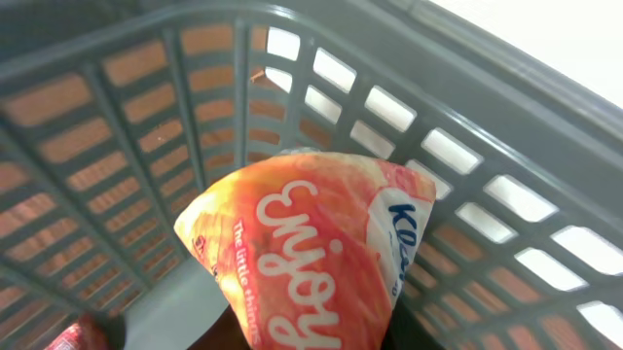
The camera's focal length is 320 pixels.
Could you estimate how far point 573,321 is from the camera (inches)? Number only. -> 5.9
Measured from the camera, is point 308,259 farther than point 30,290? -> No.
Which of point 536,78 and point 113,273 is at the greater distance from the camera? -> point 113,273
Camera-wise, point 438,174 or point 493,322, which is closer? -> point 438,174
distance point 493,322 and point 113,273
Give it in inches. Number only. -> 9.7
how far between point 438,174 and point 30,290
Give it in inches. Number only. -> 8.6
